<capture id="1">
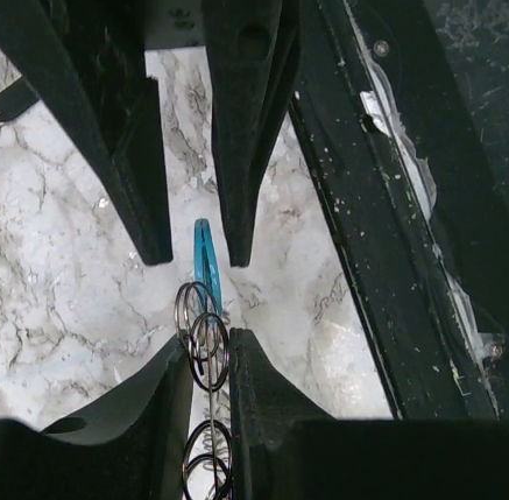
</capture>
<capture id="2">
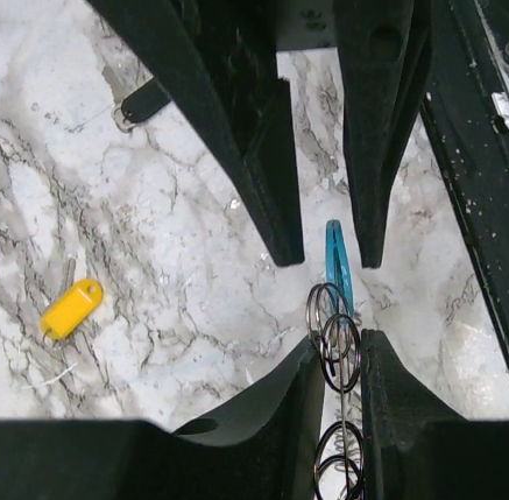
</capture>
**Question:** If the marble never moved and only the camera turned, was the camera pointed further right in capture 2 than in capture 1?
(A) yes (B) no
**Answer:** (B)

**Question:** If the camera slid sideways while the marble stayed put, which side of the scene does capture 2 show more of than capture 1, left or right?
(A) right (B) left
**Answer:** (B)

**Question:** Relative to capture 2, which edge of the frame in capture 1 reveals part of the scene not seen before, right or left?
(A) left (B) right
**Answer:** (B)

